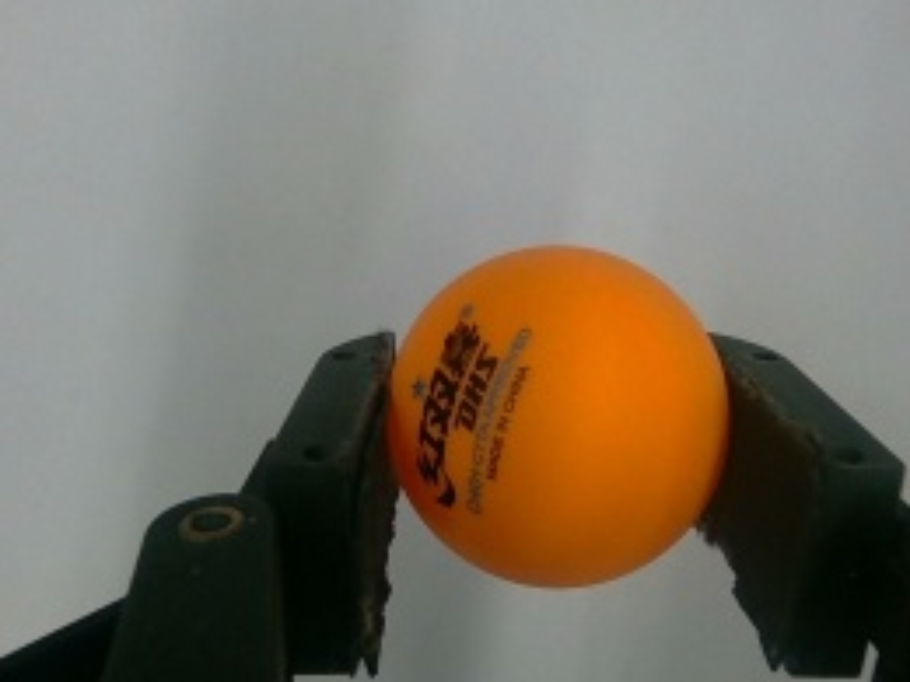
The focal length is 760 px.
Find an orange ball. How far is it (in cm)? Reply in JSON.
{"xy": [558, 382], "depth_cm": 7.0}
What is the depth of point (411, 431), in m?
0.077
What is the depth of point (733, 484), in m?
0.084
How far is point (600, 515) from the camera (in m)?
0.071
